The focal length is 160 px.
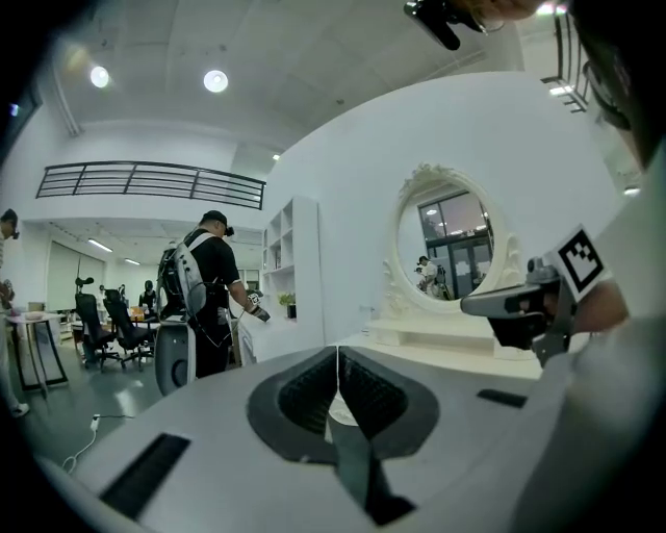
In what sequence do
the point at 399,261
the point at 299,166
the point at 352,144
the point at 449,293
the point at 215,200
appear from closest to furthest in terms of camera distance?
the point at 449,293 → the point at 399,261 → the point at 352,144 → the point at 299,166 → the point at 215,200

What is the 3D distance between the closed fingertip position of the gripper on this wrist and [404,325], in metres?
0.675

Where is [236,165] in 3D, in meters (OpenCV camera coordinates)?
(-2.590, -2.709, 3.310)

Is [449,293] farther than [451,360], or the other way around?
[449,293]

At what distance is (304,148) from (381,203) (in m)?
1.780

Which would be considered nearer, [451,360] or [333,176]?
[451,360]

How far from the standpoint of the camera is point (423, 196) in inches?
27.33

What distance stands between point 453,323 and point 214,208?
153.98 inches

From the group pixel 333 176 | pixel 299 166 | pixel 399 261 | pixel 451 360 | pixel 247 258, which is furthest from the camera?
pixel 247 258

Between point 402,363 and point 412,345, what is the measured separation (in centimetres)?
71.1

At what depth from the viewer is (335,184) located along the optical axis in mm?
1275

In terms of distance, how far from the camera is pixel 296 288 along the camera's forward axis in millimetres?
1225

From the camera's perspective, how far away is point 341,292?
3.815 ft

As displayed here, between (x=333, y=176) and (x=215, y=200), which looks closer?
(x=333, y=176)

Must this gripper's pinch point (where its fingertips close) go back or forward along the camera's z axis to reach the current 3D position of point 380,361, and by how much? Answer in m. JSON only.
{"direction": "back", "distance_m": 0.031}

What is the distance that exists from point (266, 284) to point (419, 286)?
1.737m

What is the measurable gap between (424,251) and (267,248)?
5.544ft

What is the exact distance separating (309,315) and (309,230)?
29.50 inches

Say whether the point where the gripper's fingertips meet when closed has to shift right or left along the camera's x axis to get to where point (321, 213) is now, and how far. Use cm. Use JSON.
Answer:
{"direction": "left", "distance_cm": 13.8}

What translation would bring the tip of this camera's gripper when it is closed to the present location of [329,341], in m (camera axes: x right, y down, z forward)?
(-0.055, 0.586, 1.154)

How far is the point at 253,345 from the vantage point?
950 mm

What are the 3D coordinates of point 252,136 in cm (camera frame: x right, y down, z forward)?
(-222.7, -353.2, 321.6)

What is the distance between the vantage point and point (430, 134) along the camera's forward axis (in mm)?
625

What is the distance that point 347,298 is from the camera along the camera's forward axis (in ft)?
3.657

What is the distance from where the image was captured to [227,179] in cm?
296.0

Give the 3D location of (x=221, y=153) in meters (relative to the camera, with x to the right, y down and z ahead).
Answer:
(-2.847, -2.857, 2.896)

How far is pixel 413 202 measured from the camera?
28.98 inches
